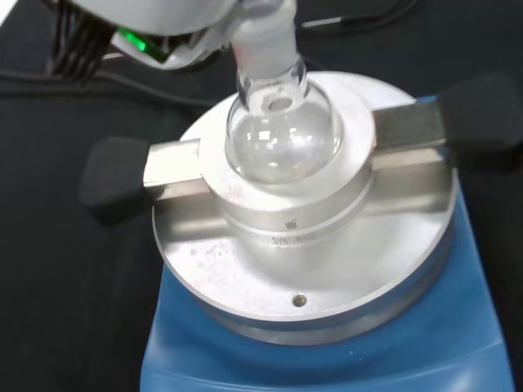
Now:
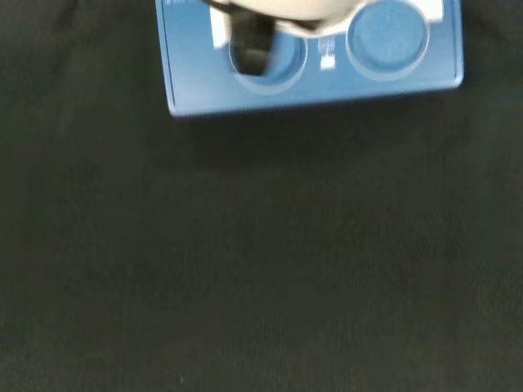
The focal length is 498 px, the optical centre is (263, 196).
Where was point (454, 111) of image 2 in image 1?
out of view
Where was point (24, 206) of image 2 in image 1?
out of view
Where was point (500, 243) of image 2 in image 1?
out of view
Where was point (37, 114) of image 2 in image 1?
out of view
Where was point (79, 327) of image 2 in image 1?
out of view
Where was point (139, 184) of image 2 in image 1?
out of view
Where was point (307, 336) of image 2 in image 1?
out of view
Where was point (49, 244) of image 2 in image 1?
out of view
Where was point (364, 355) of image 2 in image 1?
out of view
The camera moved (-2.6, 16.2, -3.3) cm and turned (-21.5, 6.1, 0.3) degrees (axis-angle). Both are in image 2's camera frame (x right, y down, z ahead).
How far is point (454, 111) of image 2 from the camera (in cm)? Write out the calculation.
In image 1: out of view, so can't triangulate
Depth by eye ≈ 28.6 cm
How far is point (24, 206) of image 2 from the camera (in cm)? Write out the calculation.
In image 1: out of view, so can't triangulate
Depth by eye ≈ 29.9 cm
